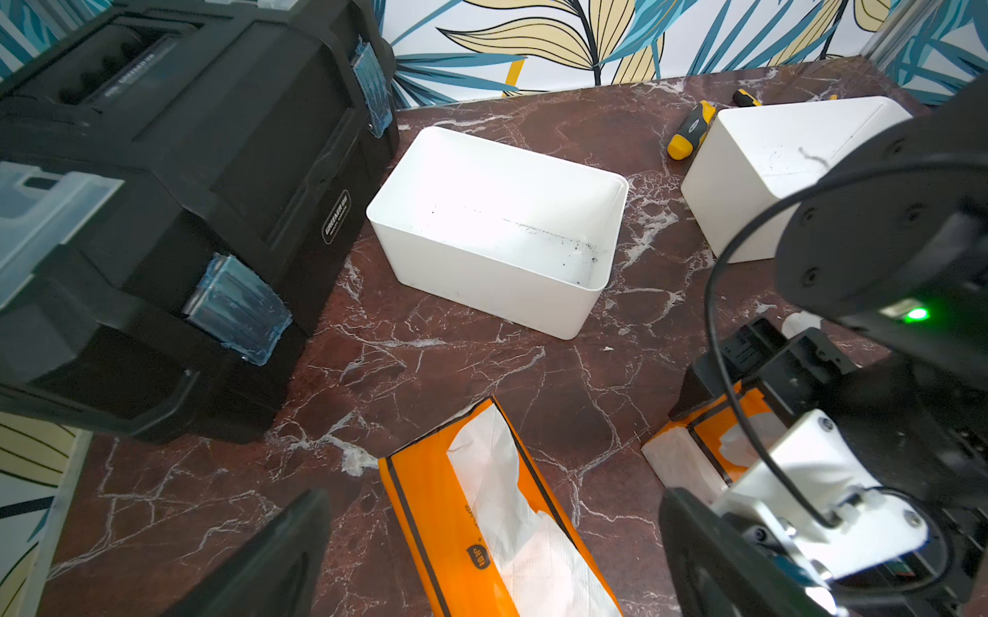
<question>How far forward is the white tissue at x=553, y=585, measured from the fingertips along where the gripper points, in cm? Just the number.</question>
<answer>4</answer>
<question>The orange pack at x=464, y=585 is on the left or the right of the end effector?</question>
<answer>left</answer>
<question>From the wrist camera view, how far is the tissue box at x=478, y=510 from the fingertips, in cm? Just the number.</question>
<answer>13</answer>
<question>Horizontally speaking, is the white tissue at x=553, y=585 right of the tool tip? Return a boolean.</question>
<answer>true</answer>
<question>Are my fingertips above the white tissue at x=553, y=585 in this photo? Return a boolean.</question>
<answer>true</answer>
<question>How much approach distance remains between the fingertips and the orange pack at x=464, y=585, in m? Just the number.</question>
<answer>0.04</answer>
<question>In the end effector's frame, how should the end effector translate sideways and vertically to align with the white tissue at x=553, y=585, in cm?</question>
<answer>3 to the right, 13 down</answer>
